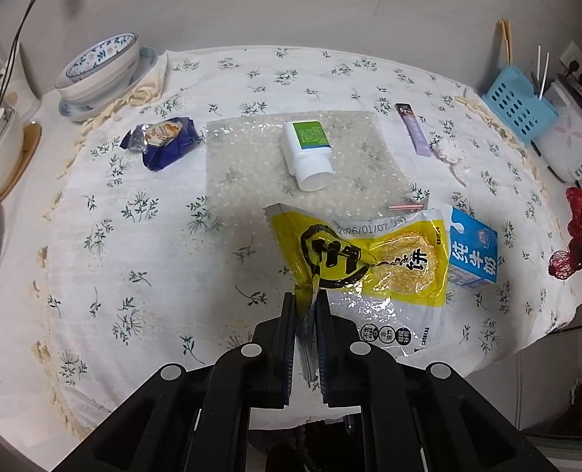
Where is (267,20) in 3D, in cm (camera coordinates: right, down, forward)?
(-4.7, -37.2, 33.1)

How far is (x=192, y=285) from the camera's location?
0.222m

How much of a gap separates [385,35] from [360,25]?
0.055m

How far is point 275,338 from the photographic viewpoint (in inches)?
3.30

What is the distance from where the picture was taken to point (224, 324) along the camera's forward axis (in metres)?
0.213

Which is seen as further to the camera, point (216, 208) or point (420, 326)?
point (216, 208)

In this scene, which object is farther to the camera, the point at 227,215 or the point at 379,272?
the point at 227,215

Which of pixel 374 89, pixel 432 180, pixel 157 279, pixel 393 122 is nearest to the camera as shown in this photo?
pixel 157 279

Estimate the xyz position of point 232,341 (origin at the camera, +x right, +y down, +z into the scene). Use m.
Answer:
(-0.052, 0.091, 0.208)

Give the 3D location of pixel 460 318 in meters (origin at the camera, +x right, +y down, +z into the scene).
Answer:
(0.187, 0.092, 0.231)

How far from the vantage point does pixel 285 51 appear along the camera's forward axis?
1.226 feet

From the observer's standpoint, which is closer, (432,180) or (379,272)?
(379,272)

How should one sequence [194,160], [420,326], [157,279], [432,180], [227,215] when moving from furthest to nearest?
1. [432,180]
2. [194,160]
3. [227,215]
4. [157,279]
5. [420,326]

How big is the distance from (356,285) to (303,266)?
0.093 feet

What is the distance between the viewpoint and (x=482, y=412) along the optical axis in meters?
0.040

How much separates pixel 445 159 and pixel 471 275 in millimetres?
177

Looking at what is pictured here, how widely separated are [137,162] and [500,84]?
677 mm

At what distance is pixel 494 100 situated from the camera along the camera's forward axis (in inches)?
15.01

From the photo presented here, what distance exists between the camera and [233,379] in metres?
0.061

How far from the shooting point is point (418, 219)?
117 millimetres

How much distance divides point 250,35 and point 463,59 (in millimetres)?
447

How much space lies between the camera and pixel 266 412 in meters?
0.187

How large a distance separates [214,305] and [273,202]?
0.381 feet
